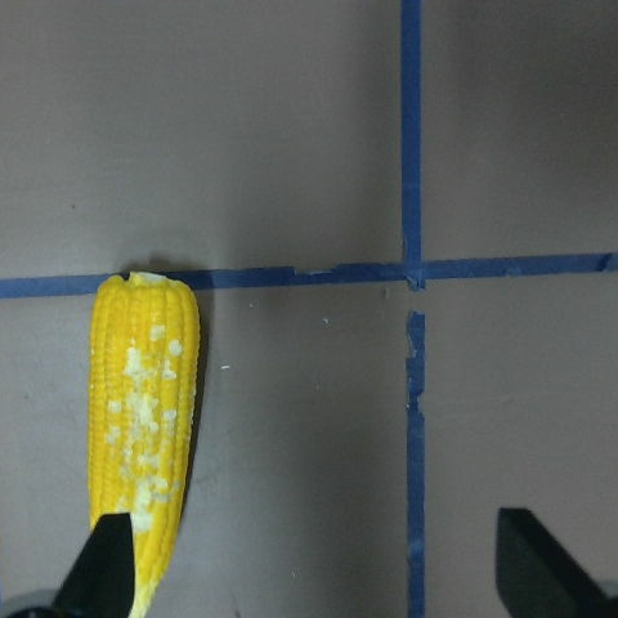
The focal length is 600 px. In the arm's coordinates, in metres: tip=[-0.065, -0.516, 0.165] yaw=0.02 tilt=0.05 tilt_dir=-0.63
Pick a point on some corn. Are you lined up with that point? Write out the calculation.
Corn: at (147, 438)
Going straight down, the gripper lands at: (276, 376)
Gap right in the picture ~ -0.061 m
Gap up in the picture ~ -0.015 m
Picture right, in the arm's axes = (cos(yaw), sin(yaw)) = (cos(0.02), sin(0.02)) = (1.000, 0.020)
Picture up, in the arm's axes = (-sin(yaw), cos(yaw)) = (-0.020, 1.000)
Move = gap right * picture right + gap up * picture up = -0.061 * (1.000, 0.020) + (-0.015) * (-0.020, 1.000) = (-0.061, -0.016) m
Target = tip + move = (-0.065, -0.516) + (-0.061, -0.016) = (-0.126, -0.532) m
Distance to move = sqrt((-0.061)**2 + (-0.016)**2) = 0.063 m
Lined up (within 0.02 m)? 0.063 >= 0.02, so no
